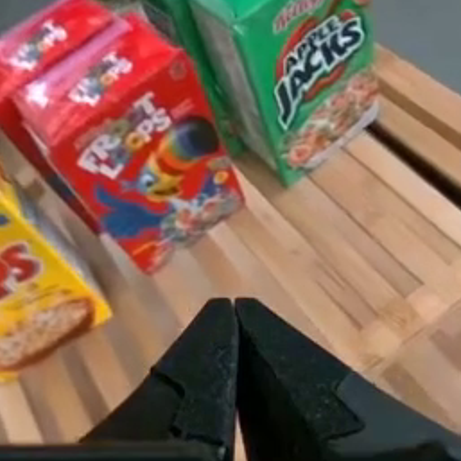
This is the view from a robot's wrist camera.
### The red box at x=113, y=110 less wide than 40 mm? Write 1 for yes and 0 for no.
0

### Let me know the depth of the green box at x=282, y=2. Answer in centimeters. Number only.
25.0

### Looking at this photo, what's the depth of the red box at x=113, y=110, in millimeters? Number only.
248

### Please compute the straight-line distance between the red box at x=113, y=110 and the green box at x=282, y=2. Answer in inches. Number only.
3.4

